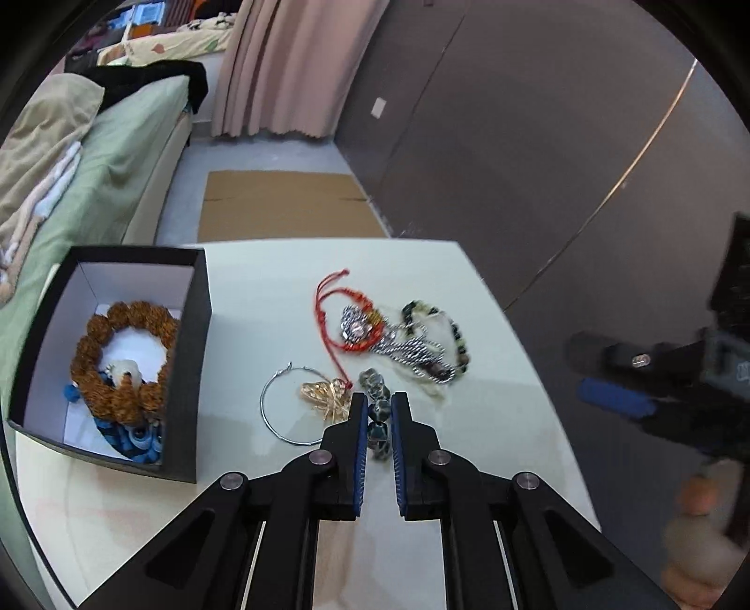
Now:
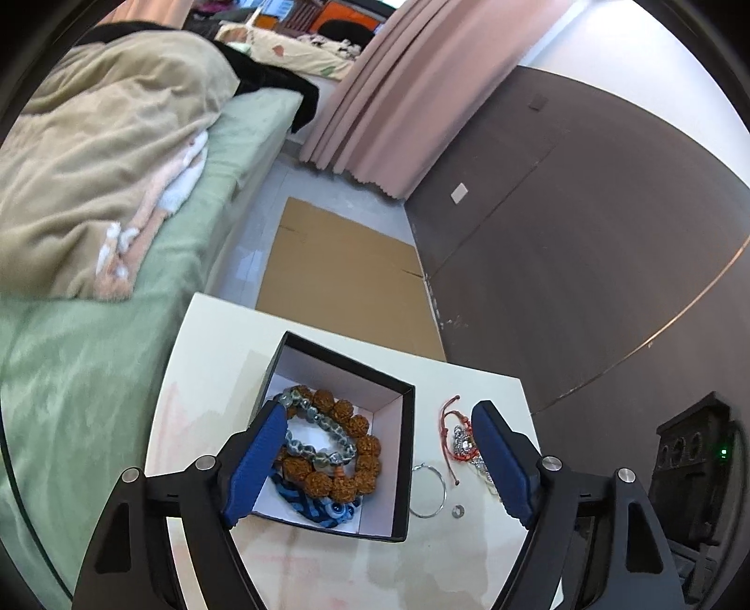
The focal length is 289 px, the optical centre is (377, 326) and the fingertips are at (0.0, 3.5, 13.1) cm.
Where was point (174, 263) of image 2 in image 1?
[45, 253]
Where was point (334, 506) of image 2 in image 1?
[135, 432]
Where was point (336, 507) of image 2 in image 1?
[137, 433]
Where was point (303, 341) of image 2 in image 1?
[89, 248]
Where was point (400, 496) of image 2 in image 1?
[174, 398]
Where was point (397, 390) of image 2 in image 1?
[188, 264]
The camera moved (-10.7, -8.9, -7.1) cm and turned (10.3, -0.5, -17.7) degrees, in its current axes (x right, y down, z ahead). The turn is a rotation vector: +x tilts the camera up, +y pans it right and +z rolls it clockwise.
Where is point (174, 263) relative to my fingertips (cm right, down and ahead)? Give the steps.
Same point in image 1: (45, 253)
Lens distortion: too large to triangulate
Estimated depth ≈ 22.7 cm
Right of the camera ≈ -19.8 cm
Down from the camera ≈ -6.2 cm
From the fingertips = (right, down, depth) − fingertips = (-19.8, -6.2, 22.7) − (0.0, 3.5, 13.1) = (-19.8, -9.7, 9.6) cm
Between the fingers? no
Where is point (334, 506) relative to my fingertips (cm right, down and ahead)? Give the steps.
Same point in image 1: (135, 432)
Lens distortion: too large to triangulate
Estimated depth ≈ 16.7 cm
Right of the camera ≈ -2.9 cm
Down from the camera ≈ 12.2 cm
From the fingertips = (right, down, depth) − fingertips = (-2.9, 12.2, 16.7) − (0.0, 3.5, 13.1) = (-2.9, 8.7, 3.6) cm
Between the fingers? no
